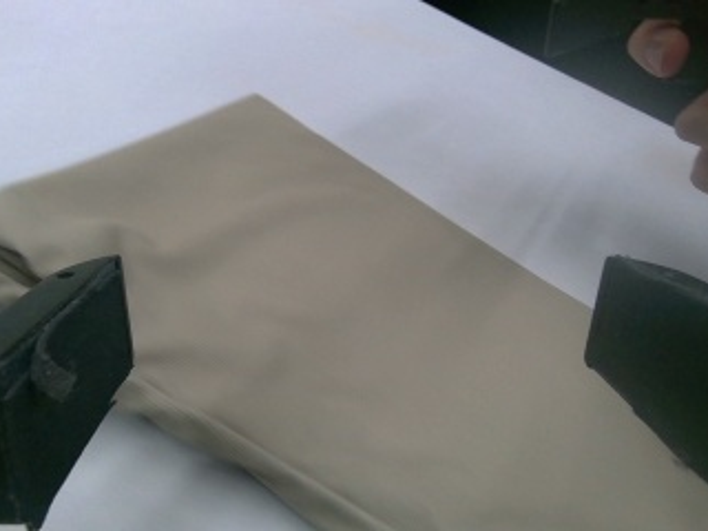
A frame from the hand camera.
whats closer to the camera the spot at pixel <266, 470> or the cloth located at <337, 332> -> The spot at pixel <266, 470>
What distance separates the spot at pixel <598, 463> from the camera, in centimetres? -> 20 cm
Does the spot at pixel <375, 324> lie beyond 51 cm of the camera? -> No
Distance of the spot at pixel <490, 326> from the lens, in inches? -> 9 in
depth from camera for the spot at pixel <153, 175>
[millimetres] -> 220 mm
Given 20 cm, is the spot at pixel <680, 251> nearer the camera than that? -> No
